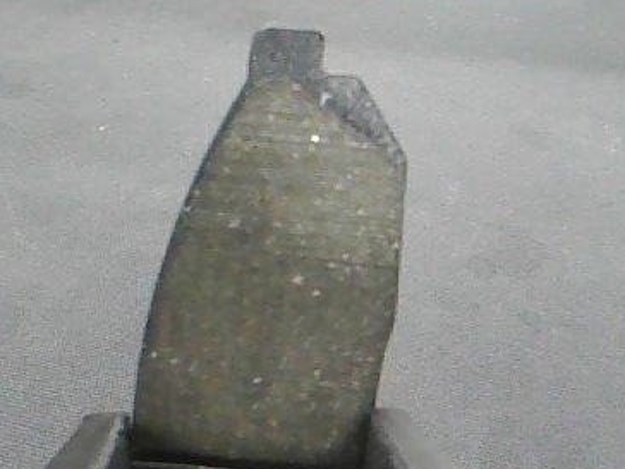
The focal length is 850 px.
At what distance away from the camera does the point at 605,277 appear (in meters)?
0.54

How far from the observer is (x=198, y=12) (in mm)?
874

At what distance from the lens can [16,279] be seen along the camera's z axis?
50.1cm

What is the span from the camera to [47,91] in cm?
70.7

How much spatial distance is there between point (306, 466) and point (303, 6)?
0.84m

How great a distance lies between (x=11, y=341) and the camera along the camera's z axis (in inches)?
17.99

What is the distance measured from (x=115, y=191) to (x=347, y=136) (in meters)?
0.49

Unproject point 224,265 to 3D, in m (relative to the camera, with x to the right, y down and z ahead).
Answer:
(-0.012, 0.004, 0.115)

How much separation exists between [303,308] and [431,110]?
625mm

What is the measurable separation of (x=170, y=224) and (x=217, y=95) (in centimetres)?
19.6

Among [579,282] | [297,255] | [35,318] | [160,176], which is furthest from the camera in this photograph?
[160,176]

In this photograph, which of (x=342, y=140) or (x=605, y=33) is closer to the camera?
(x=342, y=140)

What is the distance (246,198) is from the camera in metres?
0.12

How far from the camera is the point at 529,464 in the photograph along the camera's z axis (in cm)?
41.6

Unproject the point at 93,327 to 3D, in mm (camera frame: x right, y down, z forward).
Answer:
(-124, 53, 470)

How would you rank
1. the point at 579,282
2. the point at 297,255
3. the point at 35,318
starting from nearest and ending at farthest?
the point at 297,255, the point at 35,318, the point at 579,282

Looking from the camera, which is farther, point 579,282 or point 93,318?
point 579,282

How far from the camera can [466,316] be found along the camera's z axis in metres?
0.50

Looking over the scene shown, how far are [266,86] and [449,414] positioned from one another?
1.131ft

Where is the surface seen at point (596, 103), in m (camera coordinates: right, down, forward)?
(0.239, -0.110, 0.750)

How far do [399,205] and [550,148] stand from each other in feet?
1.93

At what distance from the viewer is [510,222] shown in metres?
0.59

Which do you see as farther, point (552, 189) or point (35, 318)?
point (552, 189)
